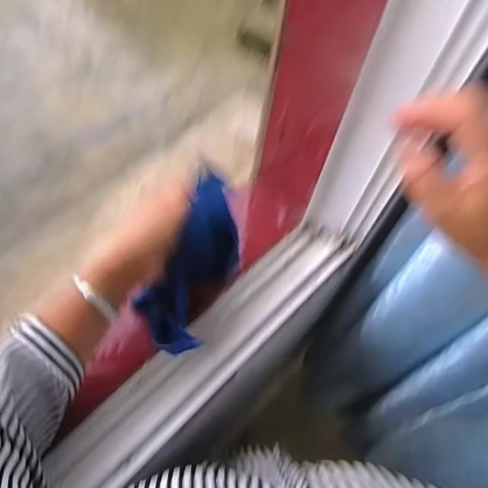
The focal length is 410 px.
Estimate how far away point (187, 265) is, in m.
0.38
